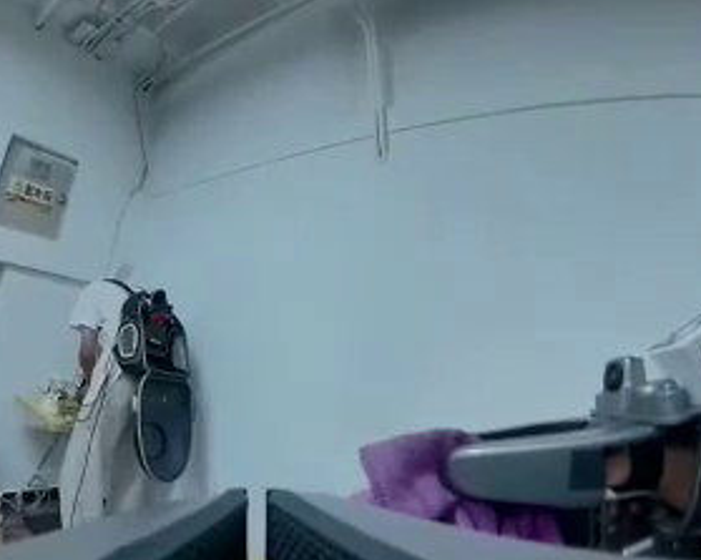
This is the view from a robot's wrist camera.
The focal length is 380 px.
Give me the depth of the spot at pixel (554, 16). Roughly is fine. Spell it out.
four feet
How much is the distance from the spot at pixel (554, 16) to the spot at pixel (355, 518)? Roughly is fine. Spell it out.
six feet
In terms of depth, which comes first from the camera: the spot at pixel (322, 332) or the spot at pixel (66, 36)?
the spot at pixel (322, 332)
Distance of the spot at pixel (473, 199) from the lens? Roughly is fine. Spell it out.
four feet
Quick one: depth of the spot at pixel (144, 428)? Roughly is fine. Spell it out.
five feet
